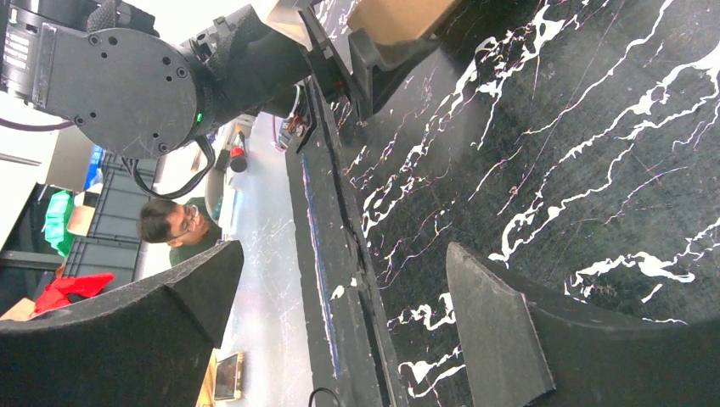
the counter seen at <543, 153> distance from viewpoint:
9 in
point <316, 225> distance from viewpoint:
20 in
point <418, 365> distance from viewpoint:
11 in
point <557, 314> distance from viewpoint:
3 in
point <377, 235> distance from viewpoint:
15 in
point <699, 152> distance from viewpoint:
6 in
